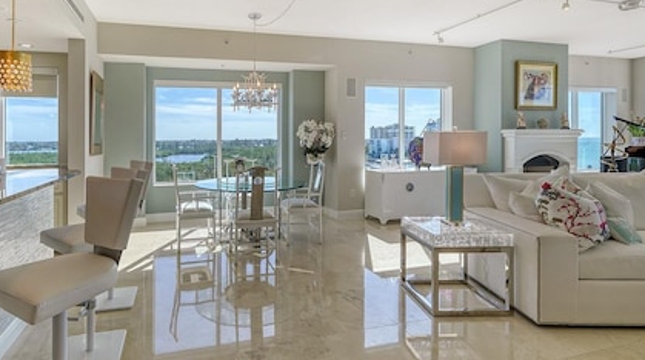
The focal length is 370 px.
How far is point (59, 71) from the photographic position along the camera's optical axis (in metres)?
4.28

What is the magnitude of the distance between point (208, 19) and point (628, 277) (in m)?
4.65

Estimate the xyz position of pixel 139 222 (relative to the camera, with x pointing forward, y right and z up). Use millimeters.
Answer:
(5130, -2667, -602)

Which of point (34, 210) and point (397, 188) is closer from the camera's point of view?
point (34, 210)

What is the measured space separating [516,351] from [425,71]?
15.4 feet

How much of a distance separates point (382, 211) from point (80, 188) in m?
4.00

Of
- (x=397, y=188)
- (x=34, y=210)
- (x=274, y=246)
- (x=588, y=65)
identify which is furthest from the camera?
(x=588, y=65)

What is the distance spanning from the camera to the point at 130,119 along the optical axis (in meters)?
4.97

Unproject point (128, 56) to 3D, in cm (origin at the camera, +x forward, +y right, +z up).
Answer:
(452, -260, 165)

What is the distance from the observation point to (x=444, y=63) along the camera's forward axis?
21.1ft

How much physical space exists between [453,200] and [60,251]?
2926 millimetres

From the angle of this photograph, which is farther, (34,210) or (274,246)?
(274,246)

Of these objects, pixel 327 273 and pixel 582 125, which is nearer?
pixel 327 273

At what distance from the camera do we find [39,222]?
271cm

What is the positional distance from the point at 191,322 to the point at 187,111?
3.80 m

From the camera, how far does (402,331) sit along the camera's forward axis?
9.01 ft

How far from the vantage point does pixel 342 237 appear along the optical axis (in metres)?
5.00

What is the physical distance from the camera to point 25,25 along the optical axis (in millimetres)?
3058

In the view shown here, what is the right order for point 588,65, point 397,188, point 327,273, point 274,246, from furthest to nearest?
1. point 588,65
2. point 397,188
3. point 274,246
4. point 327,273

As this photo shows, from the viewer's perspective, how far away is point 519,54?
20.2ft

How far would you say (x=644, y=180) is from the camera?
12.3 feet

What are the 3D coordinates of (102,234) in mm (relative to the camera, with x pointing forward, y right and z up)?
(1572, -990, -242)

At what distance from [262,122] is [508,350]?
15.0 feet
